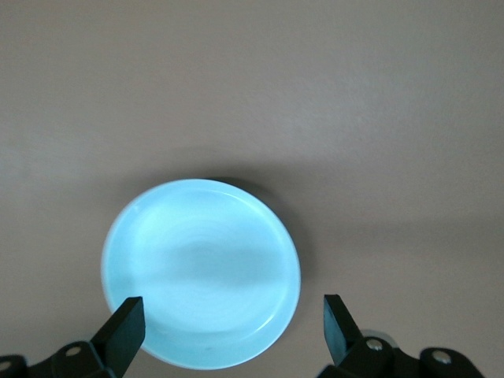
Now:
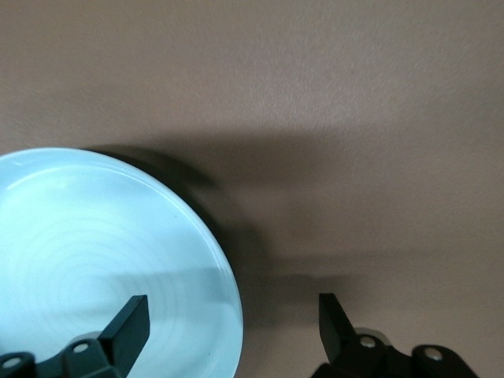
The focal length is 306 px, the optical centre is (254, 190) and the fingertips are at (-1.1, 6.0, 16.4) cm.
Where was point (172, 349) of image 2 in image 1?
[251, 301]
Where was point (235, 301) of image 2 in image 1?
[295, 266]
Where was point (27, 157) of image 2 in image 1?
[169, 186]
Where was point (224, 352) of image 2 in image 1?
[284, 303]
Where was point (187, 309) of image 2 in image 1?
[262, 273]
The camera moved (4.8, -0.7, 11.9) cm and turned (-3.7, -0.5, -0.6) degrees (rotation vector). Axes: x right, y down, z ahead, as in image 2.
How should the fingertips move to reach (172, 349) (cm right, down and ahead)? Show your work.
In image 1: (251, 301)
Lens distortion: small
Corrected for the turn = (251, 301) rotated by (3.7, 0.5, 0.6) degrees = (253, 279)
Disparity in x = 253 - 172 = 81 px
Pixels from centre = 253 - 254 = -1 px
Depth = (focal length * move right - pixels from centre * move ahead) / disparity = (306 * 4.8 - (-1) * 11.9) / 81 = (1468.8 - (-11.9)) / 81 = 1480.7 / 81 = 18.3 cm
Right of the camera = (x - centre x) * depth / focal length = (172 - 254) * 18.3 / 306 = -4.9 cm
Down from the camera = (y - centre y) * depth / focal length = (349 - 190) * 18.3 / 306 = 9.5 cm
Offset = (right, down, depth) - fingertips = (-4.9, 9.5, 18.3) - (-1.1, 6.0, 16.4) = (-3.8, 3.5, 1.9) cm
Would the fingertips close on that exact spot? no
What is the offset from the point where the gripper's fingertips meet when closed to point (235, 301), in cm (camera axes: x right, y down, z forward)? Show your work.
In image 1: (295, 266)
Lens distortion: small
Corrected for the turn = (295, 266) rotated by (3.7, 0.5, 0.6) degrees = (296, 246)
Disparity in x = 296 - 235 = 61 px
Pixels from centre = 296 - 254 = 42 px
Depth = (focal length * move right - pixels from centre * move ahead) / disparity = (306 * 4.8 - 42 * 11.9) / 61 = (1468.8 - 499.8) / 61 = 969 / 61 = 15.9 cm
Right of the camera = (x - centre x) * depth / focal length = (235 - 254) * 15.9 / 306 = -1.0 cm
Down from the camera = (y - centre y) * depth / focal length = (301 - 190) * 15.9 / 306 = 5.8 cm
Offset = (right, down, depth) - fingertips = (-1.0, 5.8, 15.9) - (-1.1, 6.0, 16.4) = (0.1, -0.2, -0.5) cm
Would the fingertips close on that exact spot? yes
